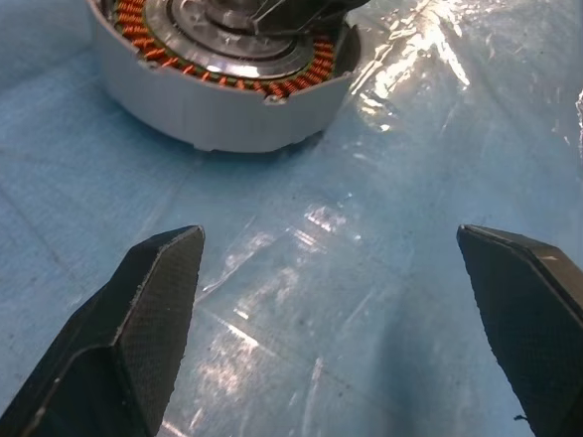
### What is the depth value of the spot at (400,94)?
19.3 centimeters.

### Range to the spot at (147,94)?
11.3 centimeters.

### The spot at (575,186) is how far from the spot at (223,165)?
17.8 centimeters.

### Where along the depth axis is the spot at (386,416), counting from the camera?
10.4 centimeters.

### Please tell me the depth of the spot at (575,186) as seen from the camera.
19.7 centimeters.

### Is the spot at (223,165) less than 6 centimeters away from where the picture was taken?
No.

